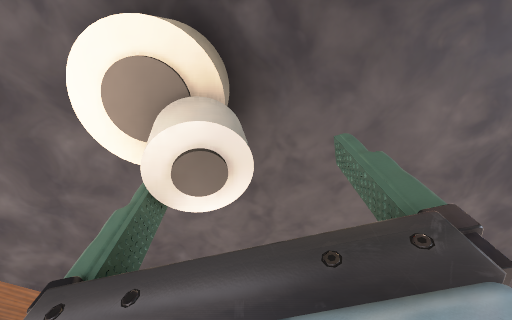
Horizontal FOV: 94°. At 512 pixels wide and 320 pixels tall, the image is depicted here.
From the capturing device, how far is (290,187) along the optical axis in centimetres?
24.1

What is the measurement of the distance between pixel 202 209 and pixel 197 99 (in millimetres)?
66

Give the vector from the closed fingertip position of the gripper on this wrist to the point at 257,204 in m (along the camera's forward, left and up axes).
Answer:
(0.097, -0.007, -0.040)

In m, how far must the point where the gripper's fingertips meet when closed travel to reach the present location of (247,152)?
0.02

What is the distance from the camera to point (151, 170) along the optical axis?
0.12m

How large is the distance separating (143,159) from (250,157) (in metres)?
0.06

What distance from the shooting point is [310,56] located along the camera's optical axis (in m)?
0.18

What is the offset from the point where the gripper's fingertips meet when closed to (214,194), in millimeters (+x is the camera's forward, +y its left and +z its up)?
(-11, 19, -14)

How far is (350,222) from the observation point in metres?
0.27

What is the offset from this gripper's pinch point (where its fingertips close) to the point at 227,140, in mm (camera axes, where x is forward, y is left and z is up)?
(-28, 10, 16)

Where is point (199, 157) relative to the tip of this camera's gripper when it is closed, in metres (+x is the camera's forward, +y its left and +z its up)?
(-0.030, 0.024, 0.008)

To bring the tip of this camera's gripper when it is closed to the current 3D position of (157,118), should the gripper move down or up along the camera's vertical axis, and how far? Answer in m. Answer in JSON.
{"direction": "up", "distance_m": 0.031}

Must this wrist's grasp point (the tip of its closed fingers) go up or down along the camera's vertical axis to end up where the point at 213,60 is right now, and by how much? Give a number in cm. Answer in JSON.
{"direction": "up", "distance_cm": 6.7}

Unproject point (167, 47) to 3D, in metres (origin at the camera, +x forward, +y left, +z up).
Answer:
(0.137, 0.051, 0.064)

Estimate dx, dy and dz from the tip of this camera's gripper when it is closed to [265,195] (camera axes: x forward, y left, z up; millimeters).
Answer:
(92, -15, -30)

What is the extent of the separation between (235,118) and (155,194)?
64 mm

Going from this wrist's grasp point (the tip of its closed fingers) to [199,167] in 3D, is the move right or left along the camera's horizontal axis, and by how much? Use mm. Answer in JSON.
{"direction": "left", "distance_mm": 24}

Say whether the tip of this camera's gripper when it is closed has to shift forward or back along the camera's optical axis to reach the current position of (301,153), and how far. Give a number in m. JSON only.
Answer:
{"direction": "forward", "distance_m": 0.070}

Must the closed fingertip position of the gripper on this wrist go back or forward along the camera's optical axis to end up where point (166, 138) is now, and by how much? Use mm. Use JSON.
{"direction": "back", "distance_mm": 36}

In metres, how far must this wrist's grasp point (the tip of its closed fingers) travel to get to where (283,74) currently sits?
0.09
